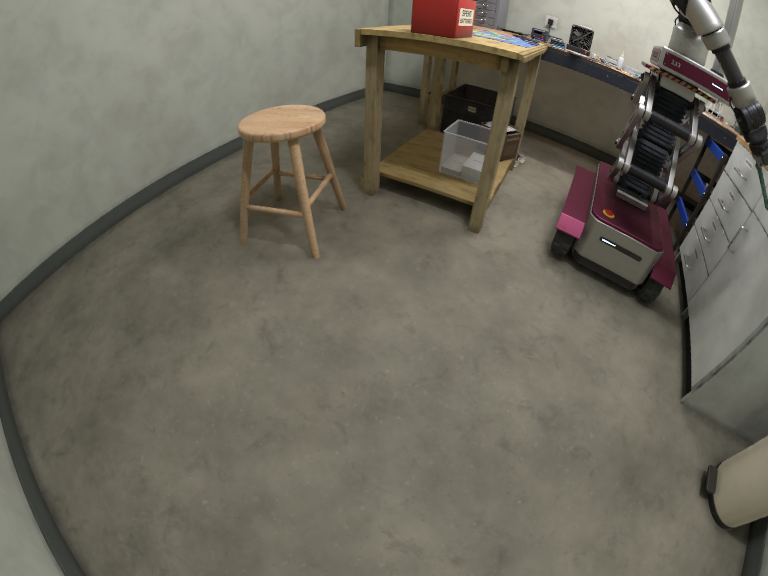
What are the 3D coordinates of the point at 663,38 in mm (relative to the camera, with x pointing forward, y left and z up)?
(1228, -1757, 1569)

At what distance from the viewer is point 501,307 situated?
3.529 ft

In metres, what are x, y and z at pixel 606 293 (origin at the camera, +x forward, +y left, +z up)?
(1.142, -0.864, -0.021)

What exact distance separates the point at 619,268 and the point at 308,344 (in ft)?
3.690

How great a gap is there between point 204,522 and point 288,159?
1.670m

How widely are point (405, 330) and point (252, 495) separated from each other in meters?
0.618

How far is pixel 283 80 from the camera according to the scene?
5.932 feet

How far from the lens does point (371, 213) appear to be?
1387mm

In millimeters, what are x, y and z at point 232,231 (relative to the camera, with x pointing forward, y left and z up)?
(1284, 612, 228)

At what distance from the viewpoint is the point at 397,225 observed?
1.339m

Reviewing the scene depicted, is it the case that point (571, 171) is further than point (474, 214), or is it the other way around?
point (571, 171)

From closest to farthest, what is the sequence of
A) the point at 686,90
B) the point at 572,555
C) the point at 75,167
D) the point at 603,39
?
the point at 572,555 → the point at 686,90 → the point at 75,167 → the point at 603,39

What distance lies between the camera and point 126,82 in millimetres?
1032

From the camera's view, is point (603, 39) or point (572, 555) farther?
point (603, 39)

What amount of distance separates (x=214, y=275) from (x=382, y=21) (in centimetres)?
243.8

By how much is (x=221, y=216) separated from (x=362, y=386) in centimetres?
98.5

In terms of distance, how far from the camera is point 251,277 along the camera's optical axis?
111.8 cm

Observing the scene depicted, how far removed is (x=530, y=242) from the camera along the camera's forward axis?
4.319 ft

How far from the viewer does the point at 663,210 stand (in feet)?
4.117

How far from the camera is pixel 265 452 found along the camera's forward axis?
2.403 ft

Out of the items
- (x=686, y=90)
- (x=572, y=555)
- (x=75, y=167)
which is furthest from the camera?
(x=75, y=167)

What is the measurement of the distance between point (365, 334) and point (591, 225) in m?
0.875

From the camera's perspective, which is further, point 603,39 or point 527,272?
point 603,39
